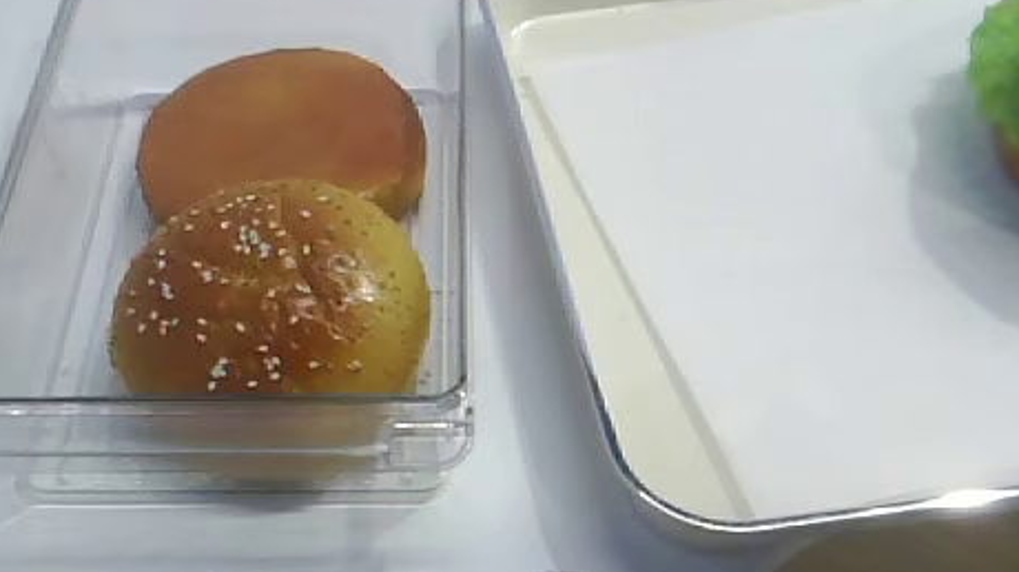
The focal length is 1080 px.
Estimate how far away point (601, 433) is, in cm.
28.1
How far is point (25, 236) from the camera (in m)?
0.368
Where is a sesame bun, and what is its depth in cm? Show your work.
Location: (266, 289)
Edges: (120, 287), (428, 287)
Size in pixels = 428 - 120 = 308 px
Physical size: about 8.7 cm
Depth = focal length * physical size / size in pixels = 1080 * 8.7 / 308 = 30.5 cm
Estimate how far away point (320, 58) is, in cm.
37.6
